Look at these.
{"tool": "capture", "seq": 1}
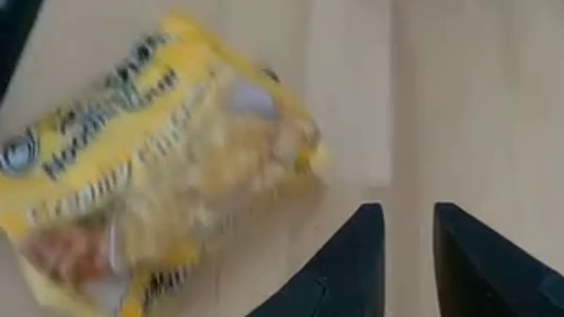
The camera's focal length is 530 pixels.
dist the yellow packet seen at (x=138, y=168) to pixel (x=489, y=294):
17.7 centimeters
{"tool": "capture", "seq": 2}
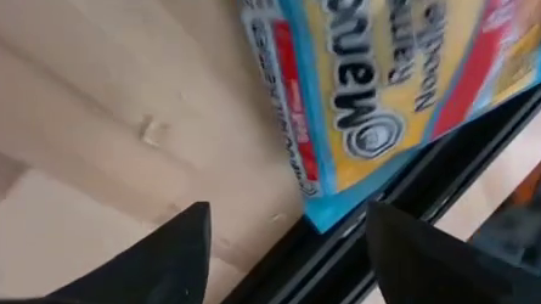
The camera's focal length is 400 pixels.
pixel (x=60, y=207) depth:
13.2 centimeters
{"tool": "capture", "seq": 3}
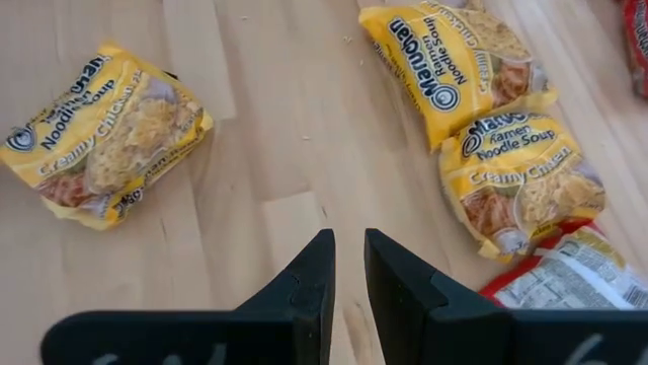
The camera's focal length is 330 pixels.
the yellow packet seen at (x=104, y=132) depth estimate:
22.9 centimeters
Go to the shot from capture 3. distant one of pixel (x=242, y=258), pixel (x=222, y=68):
pixel (x=222, y=68)
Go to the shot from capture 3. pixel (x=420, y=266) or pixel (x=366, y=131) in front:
pixel (x=420, y=266)
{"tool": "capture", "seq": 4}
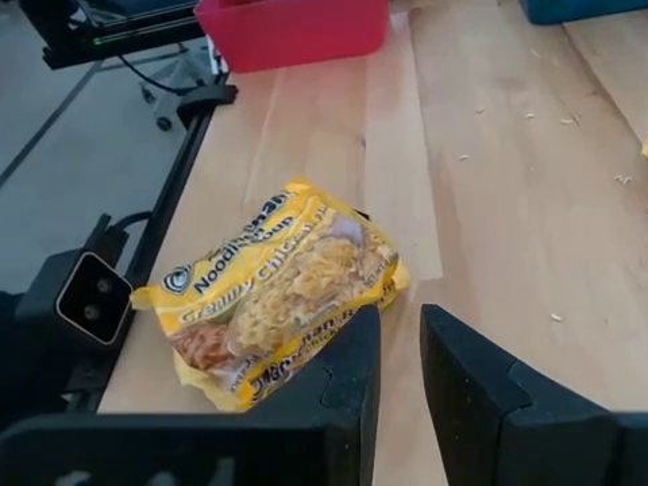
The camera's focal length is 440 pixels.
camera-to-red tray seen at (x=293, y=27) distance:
42.7 centimeters
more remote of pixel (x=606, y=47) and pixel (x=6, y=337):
pixel (x=6, y=337)
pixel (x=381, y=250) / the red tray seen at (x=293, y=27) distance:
29.7 centimeters
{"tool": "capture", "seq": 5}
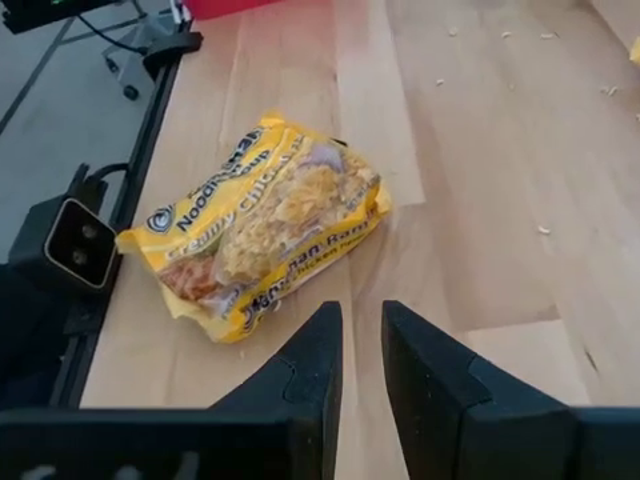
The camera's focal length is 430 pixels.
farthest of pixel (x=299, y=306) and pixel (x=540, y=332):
pixel (x=299, y=306)
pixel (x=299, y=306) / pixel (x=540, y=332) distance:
11.4 centimeters
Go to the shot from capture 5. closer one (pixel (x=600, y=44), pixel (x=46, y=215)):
pixel (x=46, y=215)
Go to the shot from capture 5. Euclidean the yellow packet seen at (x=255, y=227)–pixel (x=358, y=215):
5.1 centimeters
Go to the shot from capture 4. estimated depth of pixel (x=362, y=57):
43.6 centimeters
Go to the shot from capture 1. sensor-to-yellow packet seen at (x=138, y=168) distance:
22.5 centimeters
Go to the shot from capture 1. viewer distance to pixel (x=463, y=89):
27.3 centimeters
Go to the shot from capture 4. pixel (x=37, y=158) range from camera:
227.2 centimeters
